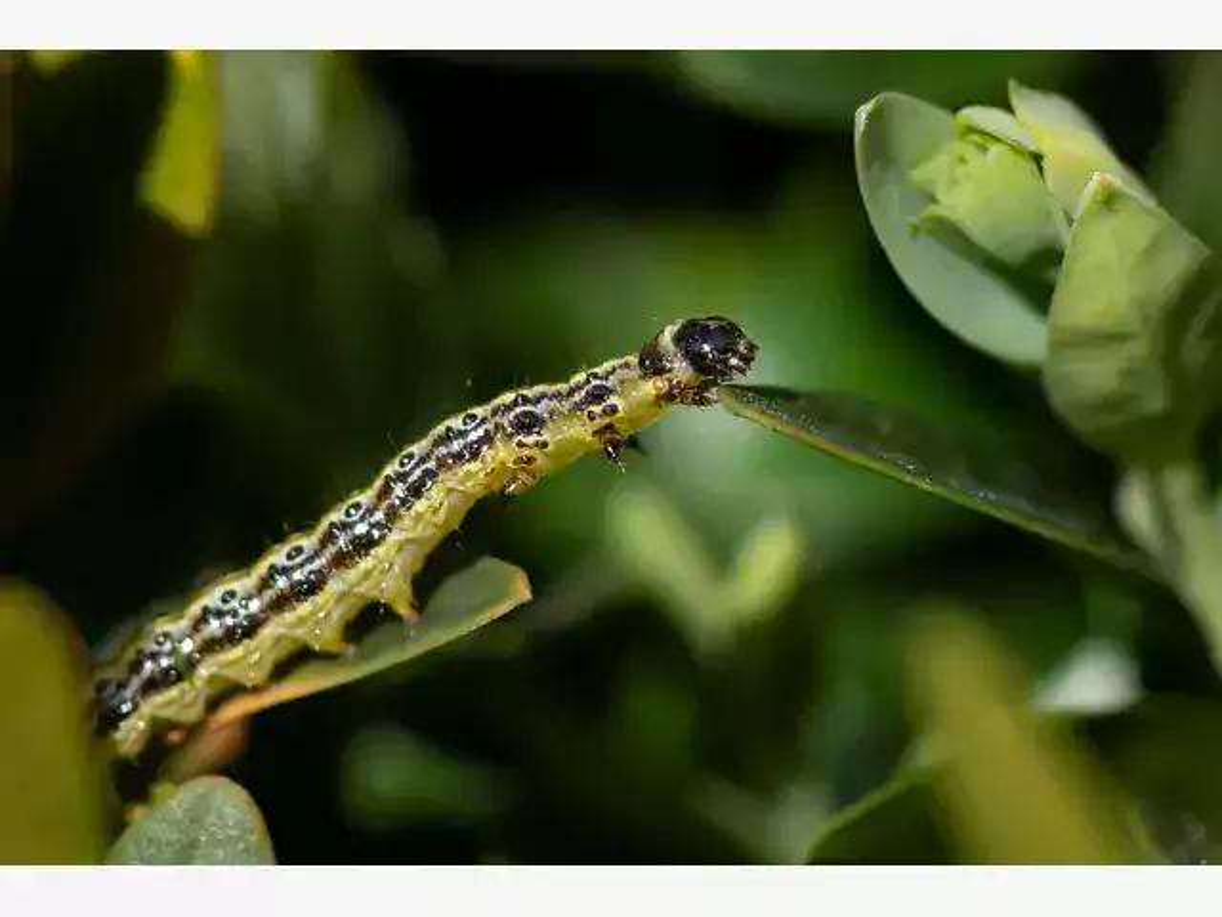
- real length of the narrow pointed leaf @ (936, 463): 1.7 centimeters
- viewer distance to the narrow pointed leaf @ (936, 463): 9.1 centimeters
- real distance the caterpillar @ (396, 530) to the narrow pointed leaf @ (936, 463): 2.5 centimeters
